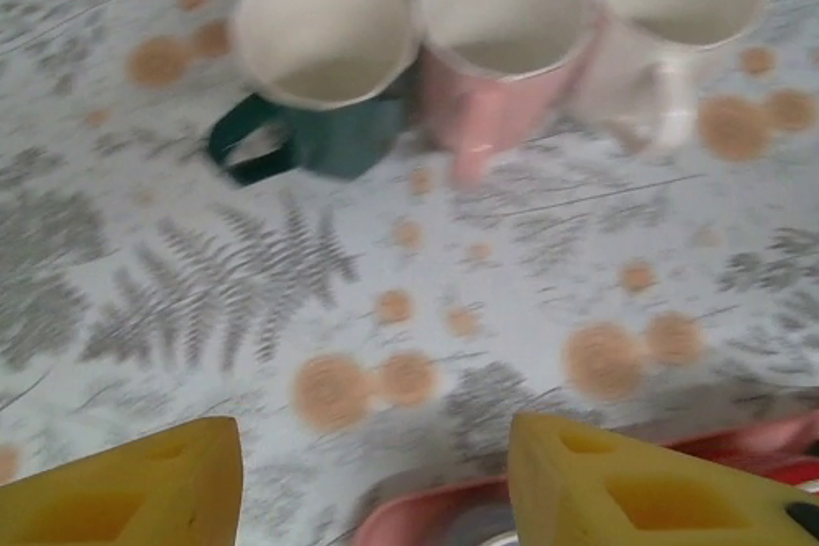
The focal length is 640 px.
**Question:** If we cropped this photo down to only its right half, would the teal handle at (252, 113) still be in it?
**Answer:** No.

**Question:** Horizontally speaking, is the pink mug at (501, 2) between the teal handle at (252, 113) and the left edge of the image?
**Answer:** No.

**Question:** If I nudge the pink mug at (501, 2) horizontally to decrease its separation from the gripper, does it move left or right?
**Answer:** Left.

